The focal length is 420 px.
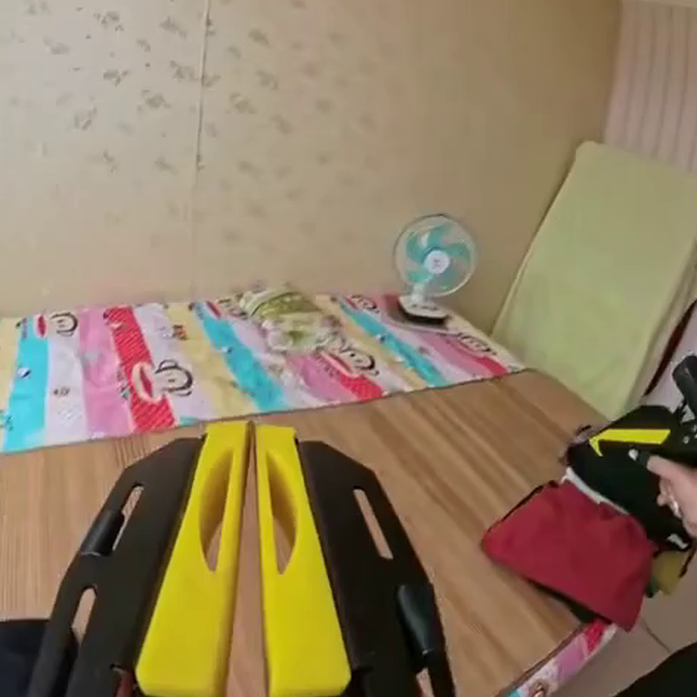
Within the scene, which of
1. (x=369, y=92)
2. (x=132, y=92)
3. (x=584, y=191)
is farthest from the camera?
(x=584, y=191)

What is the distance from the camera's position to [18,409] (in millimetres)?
761

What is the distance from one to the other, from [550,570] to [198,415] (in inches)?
31.78

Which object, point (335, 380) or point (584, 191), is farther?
point (584, 191)

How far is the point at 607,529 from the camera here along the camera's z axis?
70.1 cm

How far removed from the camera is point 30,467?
0.633m

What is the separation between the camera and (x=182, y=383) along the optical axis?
0.989 meters

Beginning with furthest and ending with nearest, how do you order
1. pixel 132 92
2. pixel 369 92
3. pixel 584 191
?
pixel 584 191, pixel 369 92, pixel 132 92

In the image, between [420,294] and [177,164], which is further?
[420,294]

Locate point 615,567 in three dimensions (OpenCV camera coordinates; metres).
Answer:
(0.534, 0.374, 0.651)

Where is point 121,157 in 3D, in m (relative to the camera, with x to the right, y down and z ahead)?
(-0.643, -0.616, 1.093)

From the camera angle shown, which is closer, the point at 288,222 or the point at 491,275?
the point at 288,222

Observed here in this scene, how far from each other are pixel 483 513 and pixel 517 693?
0.389 metres

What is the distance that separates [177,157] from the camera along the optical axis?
1.187m

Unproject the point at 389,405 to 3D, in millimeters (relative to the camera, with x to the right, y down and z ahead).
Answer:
(111, 148, 1117)

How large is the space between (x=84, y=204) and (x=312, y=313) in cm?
81.5

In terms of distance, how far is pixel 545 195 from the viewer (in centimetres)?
209.1

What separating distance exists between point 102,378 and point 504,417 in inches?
44.01

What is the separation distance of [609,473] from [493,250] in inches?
59.64

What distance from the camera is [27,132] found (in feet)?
2.942

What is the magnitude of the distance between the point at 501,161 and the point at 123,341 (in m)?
1.773

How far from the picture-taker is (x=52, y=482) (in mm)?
623

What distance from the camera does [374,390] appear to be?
117.3cm
